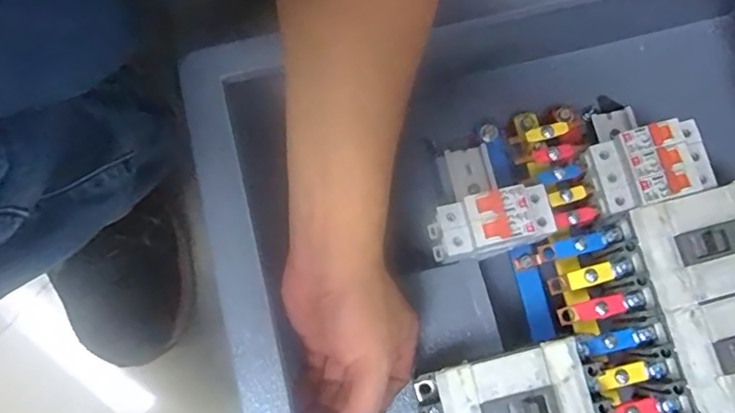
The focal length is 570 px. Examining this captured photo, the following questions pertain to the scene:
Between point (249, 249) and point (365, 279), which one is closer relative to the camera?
point (365, 279)

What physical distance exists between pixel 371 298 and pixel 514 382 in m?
0.12

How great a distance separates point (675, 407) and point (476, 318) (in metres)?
0.15

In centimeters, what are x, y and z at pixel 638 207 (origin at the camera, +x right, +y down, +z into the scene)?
(19.3, 0.1, 38.6)

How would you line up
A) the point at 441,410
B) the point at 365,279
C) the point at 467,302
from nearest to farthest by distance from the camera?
1. the point at 365,279
2. the point at 441,410
3. the point at 467,302

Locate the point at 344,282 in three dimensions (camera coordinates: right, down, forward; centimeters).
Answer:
(-1.3, 4.5, 33.5)

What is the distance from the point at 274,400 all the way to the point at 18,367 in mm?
326

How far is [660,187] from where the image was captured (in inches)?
14.86

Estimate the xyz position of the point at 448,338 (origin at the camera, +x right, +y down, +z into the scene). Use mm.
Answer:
(64, 103, 435)

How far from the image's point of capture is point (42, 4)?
0.883ft

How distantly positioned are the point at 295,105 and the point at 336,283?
0.342 feet

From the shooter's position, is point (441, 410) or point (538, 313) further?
point (538, 313)

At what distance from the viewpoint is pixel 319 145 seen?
0.32 metres

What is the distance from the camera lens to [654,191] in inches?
14.90

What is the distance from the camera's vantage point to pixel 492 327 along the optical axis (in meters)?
0.44

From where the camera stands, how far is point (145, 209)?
1.604ft

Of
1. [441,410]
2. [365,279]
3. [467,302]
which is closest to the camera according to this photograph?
[365,279]

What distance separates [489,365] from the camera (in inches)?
14.46

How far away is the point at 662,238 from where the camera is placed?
0.38m

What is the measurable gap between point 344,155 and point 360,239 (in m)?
0.05

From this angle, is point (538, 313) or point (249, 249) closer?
point (249, 249)

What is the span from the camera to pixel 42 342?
55.4 cm

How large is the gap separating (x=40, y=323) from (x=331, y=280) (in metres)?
0.36
